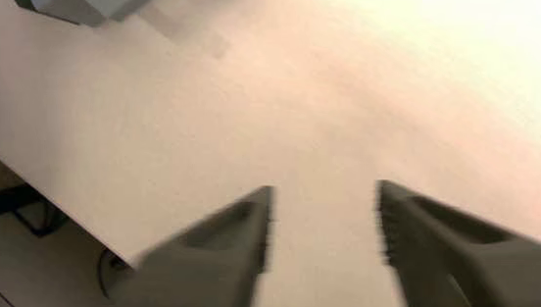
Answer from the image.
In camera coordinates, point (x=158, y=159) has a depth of 41.5 cm.
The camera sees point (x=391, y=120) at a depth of 37.2 cm.
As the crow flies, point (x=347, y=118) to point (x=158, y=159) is 18.6 cm.
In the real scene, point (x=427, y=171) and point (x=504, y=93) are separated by 9.7 cm, point to point.
